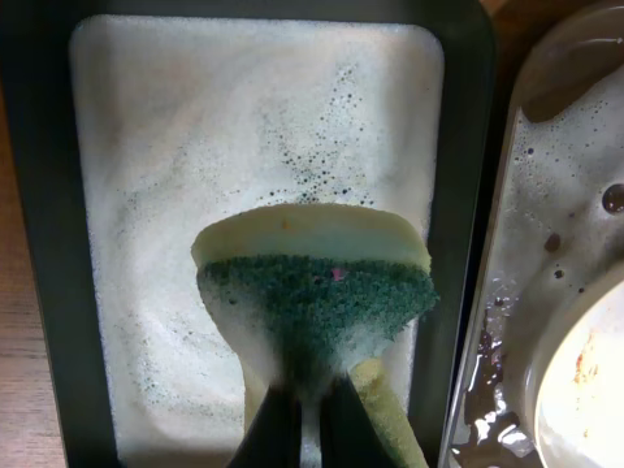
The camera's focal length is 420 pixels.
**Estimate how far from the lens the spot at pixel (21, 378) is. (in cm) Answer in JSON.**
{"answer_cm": 24.1}

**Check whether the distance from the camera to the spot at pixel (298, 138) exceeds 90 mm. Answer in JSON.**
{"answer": true}

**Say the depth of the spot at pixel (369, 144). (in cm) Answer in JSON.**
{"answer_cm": 20.8}

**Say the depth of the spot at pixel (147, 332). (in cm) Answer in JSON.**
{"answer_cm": 23.2}

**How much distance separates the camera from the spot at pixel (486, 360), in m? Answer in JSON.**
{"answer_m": 0.243}

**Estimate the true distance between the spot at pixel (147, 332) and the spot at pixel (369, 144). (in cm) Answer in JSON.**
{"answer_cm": 15.6}

